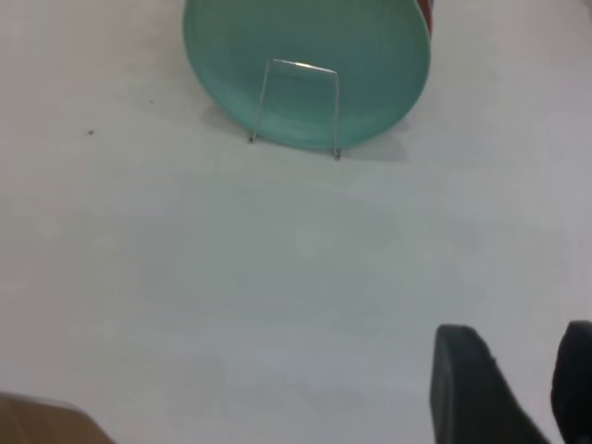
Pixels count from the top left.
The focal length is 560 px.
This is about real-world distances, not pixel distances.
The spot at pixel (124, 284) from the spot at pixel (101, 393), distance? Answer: 3.5 inches.
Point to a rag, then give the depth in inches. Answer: I don't see any rag in this image.
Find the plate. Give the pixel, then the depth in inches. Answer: (305, 28), 19.6 inches
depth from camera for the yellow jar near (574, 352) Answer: I don't see the yellow jar anywhere in the frame.
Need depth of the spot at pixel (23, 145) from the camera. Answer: 20.7 inches.
